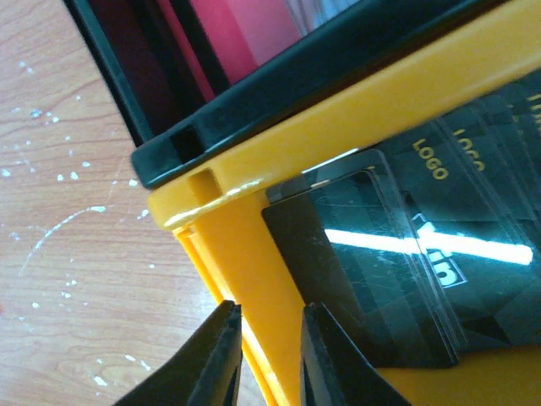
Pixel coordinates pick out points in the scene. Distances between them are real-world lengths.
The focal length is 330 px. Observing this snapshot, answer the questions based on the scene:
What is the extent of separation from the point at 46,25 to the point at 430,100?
0.671ft

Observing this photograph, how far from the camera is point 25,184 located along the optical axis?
0.705 feet

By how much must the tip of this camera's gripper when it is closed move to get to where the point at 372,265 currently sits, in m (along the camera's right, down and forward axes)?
(0.039, -0.008, 0.034)

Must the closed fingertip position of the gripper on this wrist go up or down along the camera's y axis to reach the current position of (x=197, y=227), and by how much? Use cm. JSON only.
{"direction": "up", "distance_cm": 2.3}

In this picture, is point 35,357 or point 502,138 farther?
point 35,357

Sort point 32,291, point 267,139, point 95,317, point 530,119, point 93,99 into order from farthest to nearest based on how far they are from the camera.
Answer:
1. point 32,291
2. point 95,317
3. point 93,99
4. point 530,119
5. point 267,139

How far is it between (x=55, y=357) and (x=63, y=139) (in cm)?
17.8

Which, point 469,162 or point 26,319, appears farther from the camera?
point 26,319

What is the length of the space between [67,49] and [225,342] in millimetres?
180

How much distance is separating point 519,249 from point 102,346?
0.821 feet

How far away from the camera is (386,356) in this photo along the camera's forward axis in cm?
13.6

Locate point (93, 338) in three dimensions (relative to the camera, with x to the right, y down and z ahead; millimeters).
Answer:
(-125, 97, 232)

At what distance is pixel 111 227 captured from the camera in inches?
7.72

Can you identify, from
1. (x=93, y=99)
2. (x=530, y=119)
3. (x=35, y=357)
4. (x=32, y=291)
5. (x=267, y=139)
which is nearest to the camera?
(x=267, y=139)

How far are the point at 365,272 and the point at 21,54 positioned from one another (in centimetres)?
21.8

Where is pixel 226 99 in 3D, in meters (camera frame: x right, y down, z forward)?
(-0.008, -0.019, 0.062)

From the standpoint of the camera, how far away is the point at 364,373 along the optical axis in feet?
0.187

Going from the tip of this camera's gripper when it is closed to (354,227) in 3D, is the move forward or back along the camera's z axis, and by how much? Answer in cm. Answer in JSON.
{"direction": "forward", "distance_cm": 3.4}

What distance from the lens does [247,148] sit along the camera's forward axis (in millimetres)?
64

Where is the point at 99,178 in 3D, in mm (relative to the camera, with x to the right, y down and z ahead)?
(-98, -13, 189)

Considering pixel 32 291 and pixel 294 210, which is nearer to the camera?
pixel 294 210

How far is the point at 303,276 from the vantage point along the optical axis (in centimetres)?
14.6

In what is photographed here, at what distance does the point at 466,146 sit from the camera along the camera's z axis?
106 mm

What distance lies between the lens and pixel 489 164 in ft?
0.345

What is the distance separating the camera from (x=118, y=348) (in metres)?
0.225

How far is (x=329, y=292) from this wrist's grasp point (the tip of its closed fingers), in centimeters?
5.2

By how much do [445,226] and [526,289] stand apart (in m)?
0.032
